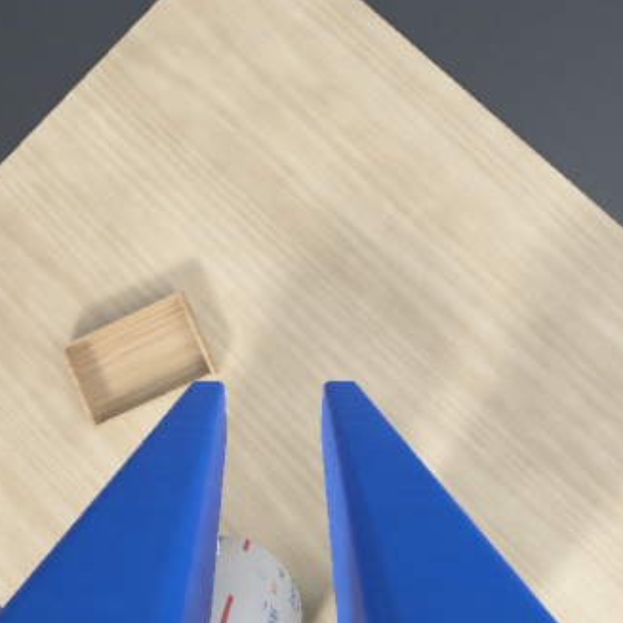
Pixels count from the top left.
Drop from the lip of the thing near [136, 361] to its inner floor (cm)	0.8
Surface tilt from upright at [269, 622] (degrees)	0
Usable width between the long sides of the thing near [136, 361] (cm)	4.1
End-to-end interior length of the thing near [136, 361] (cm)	6.2
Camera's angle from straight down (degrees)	1
